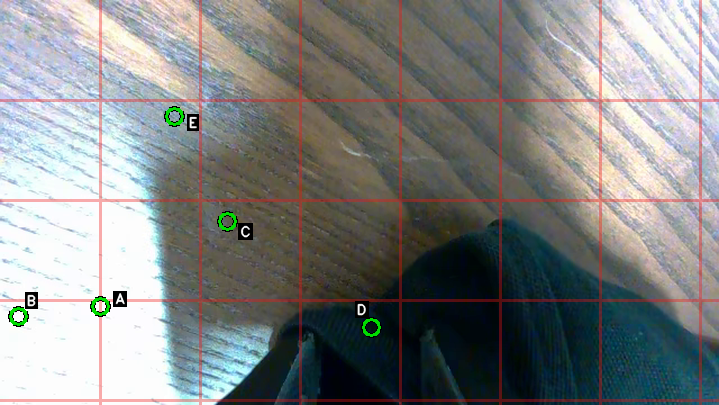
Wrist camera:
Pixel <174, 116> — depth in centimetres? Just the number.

8

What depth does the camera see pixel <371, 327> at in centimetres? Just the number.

10

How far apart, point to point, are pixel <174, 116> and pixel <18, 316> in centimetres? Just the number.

6

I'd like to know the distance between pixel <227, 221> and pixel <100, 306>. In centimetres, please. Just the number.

4

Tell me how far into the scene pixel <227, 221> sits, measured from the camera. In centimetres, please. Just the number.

9

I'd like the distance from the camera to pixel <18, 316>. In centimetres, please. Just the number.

8

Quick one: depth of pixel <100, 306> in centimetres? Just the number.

9

